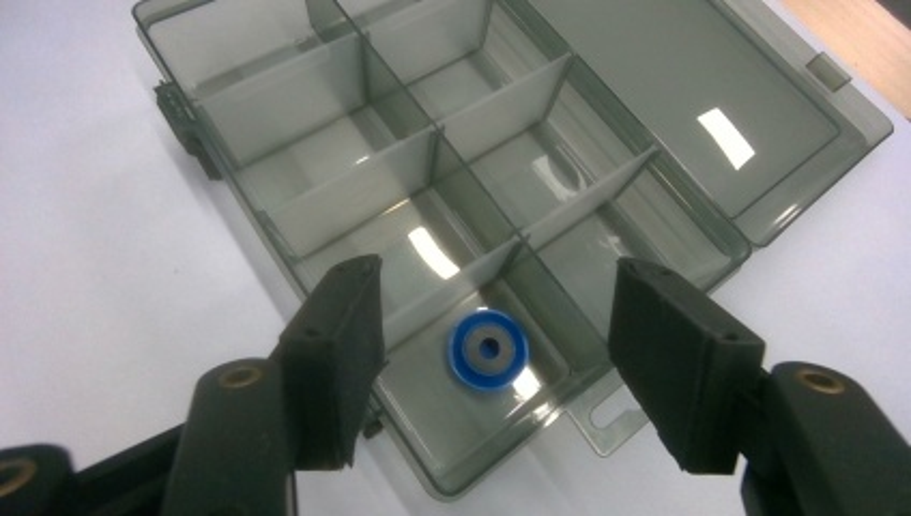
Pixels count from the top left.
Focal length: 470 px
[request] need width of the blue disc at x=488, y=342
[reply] Somewhere near 1.1 inches.
